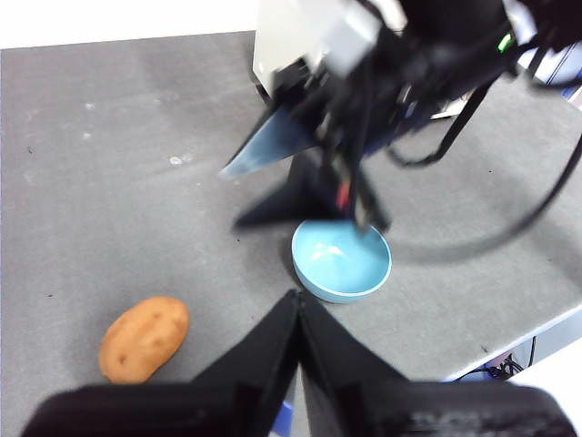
Which lies at a shorter distance from the camera: the potato or the blue bowl? Reply in plain English. The potato is in front.
How wide should I open the fingers to get around the potato? Reply in plain English. Around 63 millimetres, I'd say.
How much is the distance from the oven at pixel (281, 41) to the potato at pixel (144, 339)? Reply in plain English. Around 463 millimetres.
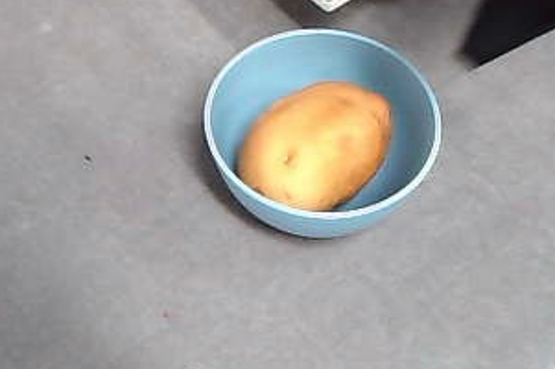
How wide should I open the fingers to get around the bowl? Reply in plain English. Around 120 millimetres, I'd say.
